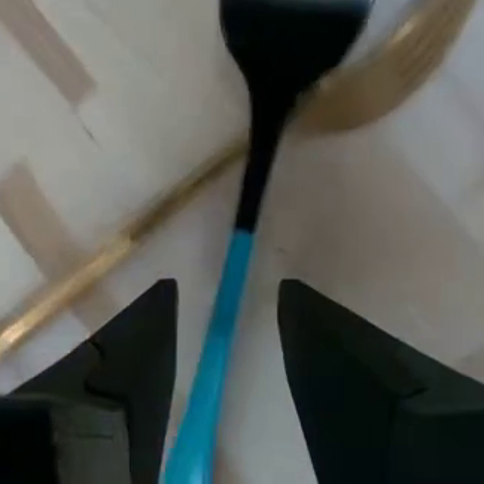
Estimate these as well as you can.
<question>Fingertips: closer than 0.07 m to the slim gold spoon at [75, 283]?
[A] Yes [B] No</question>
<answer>[A] Yes</answer>
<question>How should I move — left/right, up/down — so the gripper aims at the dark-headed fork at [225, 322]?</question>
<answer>left: 0.002 m / down: 0.004 m</answer>
